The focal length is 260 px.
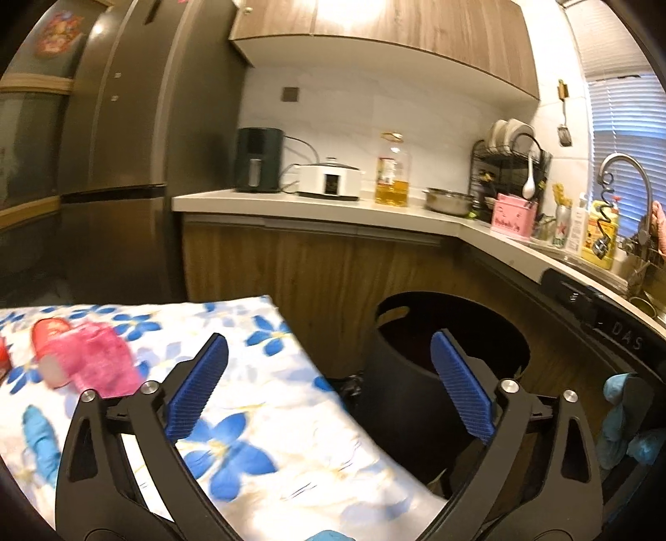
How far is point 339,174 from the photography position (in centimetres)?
95.4

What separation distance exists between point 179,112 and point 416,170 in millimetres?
1144

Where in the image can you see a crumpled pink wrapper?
(90, 358)

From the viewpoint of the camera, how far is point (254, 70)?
1.056 meters

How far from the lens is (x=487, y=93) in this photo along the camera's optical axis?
37.25 inches

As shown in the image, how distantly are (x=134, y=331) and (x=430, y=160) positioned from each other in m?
1.415

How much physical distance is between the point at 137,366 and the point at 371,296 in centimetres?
73.3

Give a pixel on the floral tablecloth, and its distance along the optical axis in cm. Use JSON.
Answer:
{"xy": [258, 416], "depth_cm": 22.0}

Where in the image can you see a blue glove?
(612,424)

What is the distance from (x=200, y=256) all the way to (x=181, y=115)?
0.516 m

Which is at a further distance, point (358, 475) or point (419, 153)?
point (419, 153)

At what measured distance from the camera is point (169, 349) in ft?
0.933

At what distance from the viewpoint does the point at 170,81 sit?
1.718 ft

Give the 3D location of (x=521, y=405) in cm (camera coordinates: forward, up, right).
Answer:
(5.3, -4.4, 6.0)

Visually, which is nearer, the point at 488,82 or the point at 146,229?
the point at 146,229

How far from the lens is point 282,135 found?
41.88 inches

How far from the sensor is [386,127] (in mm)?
1167

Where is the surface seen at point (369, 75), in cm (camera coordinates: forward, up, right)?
(107.0, 101.1, 20.9)

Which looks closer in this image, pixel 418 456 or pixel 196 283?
pixel 418 456

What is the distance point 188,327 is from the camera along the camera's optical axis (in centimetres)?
35.6
